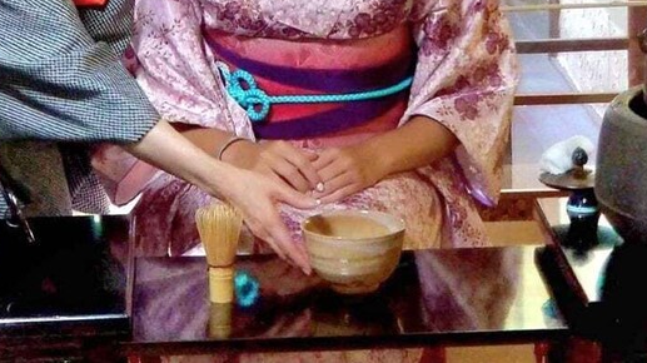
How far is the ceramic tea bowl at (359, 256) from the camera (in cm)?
234.0
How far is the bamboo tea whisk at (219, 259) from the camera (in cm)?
235.6
